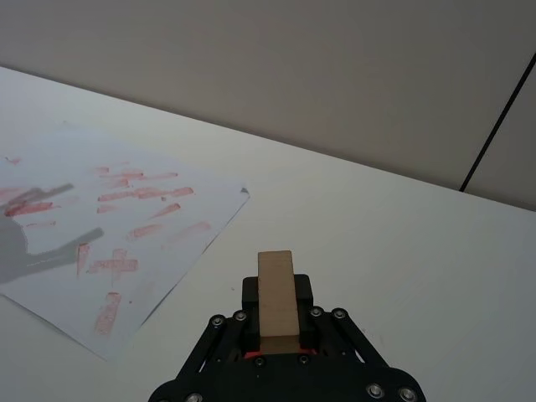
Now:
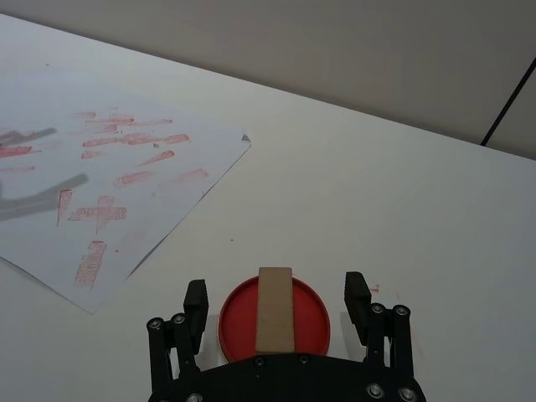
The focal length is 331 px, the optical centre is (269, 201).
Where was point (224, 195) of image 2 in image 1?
[226, 246]
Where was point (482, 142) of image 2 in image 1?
[461, 188]
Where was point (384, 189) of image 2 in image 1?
[371, 237]
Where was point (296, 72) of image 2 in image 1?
[289, 125]
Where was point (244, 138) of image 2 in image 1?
[242, 190]
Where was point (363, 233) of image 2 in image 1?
[352, 280]
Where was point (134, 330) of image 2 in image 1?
[147, 377]
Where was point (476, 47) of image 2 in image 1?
[448, 108]
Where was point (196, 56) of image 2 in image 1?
[199, 109]
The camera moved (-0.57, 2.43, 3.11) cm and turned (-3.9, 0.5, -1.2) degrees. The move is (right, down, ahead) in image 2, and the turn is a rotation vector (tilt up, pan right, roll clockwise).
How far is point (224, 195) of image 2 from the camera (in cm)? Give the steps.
Match in image 1: (226, 246)
Lens distortion: small
Without the rotation = (226, 246) rotated by (3.9, -0.5, 1.2) degrees = (223, 222)
Parallax in y = 222 - 195 = 27 px
Pixels from centre = 222 - 201 = 21 px
Depth = (focal length * move down - pixels from centre * move ahead) / parallax = (331 * 2.43 - 21 * 3.11) / 27 = (804.33 - 65.31) / 27 = 739.02 / 27 = 27.4 cm
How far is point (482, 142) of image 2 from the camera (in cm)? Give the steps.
Match in image 1: (461, 188)
Lens distortion: small
Without the rotation = (461, 188) rotated by (3.9, -0.5, 1.2) degrees = (458, 169)
Parallax in y = 169 - 142 = 27 px
Pixels from centre = 169 - 201 = -32 px
Depth = (focal length * move down - pixels from centre * move ahead) / parallax = (331 * 2.43 - (-32) * 3.11) / 27 = (804.33 - (-99.52)) / 27 = 903.85 / 27 = 33.5 cm
